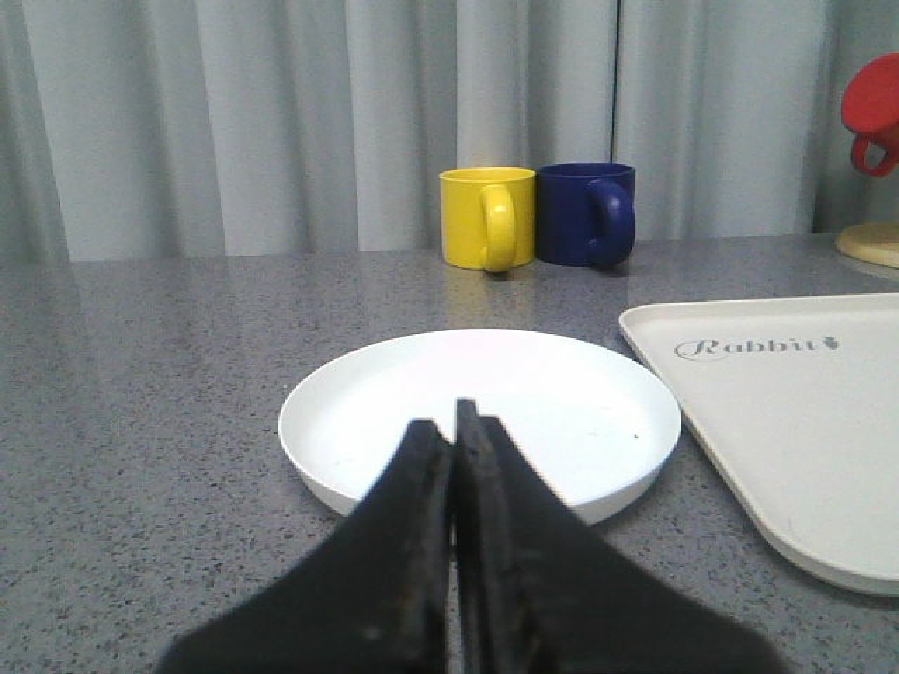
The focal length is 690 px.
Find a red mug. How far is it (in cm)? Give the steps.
Location: (873, 91)
Opposite edges: (870, 62), (870, 174)
Size in pixels = 174 - 62 = 112 px
Actual size ≈ 9.1 cm
Depth = focal length × actual size / size in pixels = 690 × 9.1 / 112 = 56.1 cm
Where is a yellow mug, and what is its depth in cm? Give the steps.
Location: (485, 200)
Opposite edges: (441, 219), (534, 219)
Size in pixels = 534 - 441 = 93 px
Actual size ≈ 8.5 cm
Depth = focal length × actual size / size in pixels = 690 × 8.5 / 93 = 63.1 cm
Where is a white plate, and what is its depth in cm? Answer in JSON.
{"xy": [592, 417], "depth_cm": 34.4}
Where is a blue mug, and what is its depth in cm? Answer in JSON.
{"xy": [585, 200], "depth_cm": 59.4}
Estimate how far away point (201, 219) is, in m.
0.727
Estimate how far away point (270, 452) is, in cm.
33.2
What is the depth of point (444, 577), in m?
0.093
